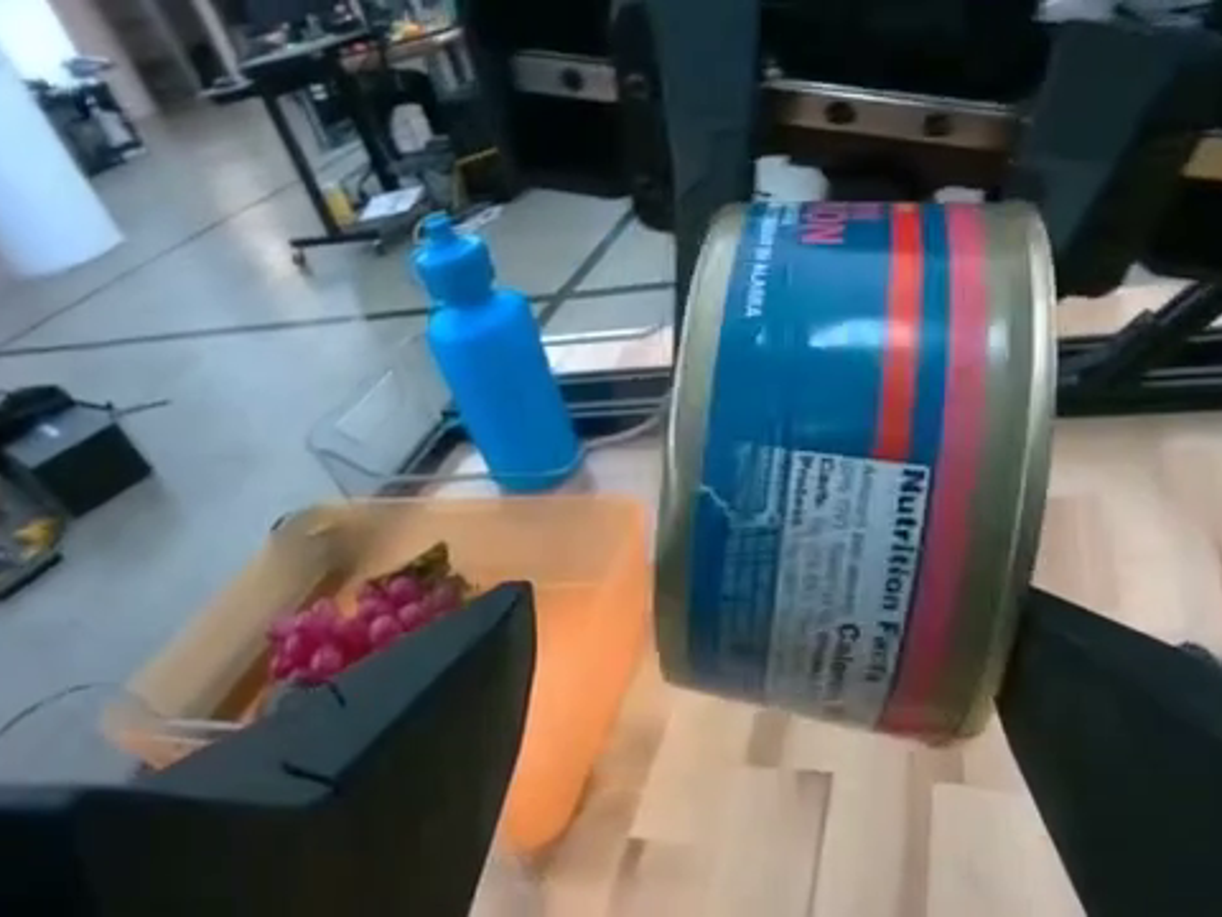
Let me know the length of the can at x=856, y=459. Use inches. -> It's 2.8 in long.
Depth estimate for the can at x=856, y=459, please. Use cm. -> Maybe 9.8 cm.
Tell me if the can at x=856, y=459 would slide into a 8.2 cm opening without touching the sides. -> Yes.
